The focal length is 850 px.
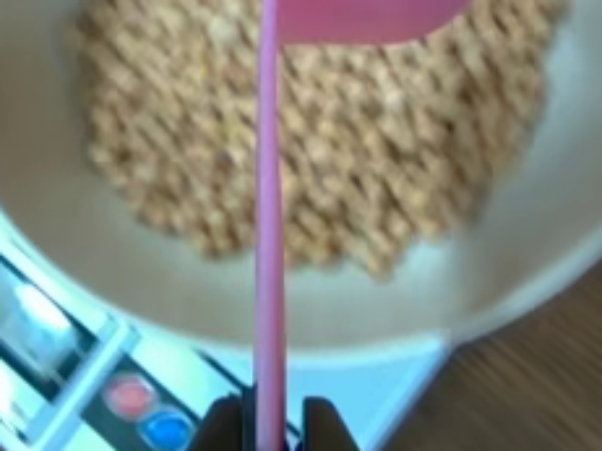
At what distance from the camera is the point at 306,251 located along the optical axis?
22.2 cm

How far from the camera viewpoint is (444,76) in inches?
8.68

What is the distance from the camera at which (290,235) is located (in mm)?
221

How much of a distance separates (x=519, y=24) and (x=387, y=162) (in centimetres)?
5.3

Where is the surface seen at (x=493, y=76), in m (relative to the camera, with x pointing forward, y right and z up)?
(0.223, 0.051, 0.040)

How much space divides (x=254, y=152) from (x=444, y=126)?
1.98 inches

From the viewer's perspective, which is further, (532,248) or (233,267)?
(233,267)

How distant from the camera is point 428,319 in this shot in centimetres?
17.7

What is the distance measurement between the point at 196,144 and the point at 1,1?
0.061 metres

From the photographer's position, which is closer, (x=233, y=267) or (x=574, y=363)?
(x=233, y=267)

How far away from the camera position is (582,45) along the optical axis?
0.706 ft

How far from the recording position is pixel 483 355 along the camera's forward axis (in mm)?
259

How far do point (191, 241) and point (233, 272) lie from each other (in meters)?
0.014

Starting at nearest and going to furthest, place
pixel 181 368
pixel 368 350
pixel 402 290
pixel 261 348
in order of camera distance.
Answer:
pixel 261 348, pixel 368 350, pixel 402 290, pixel 181 368

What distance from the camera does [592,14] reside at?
211 millimetres

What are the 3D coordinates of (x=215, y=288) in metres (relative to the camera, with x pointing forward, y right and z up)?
(0.206, -0.021, -0.015)

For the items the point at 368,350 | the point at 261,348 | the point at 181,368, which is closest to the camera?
the point at 261,348

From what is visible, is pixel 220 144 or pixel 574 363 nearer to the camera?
pixel 220 144

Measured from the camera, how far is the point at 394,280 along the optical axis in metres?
0.214

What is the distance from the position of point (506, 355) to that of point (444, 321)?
9.6 centimetres

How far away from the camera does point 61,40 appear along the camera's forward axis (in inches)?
8.84

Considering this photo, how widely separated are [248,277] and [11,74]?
0.078 m

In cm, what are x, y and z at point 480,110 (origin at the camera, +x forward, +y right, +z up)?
(22.2, 4.7, 3.0)
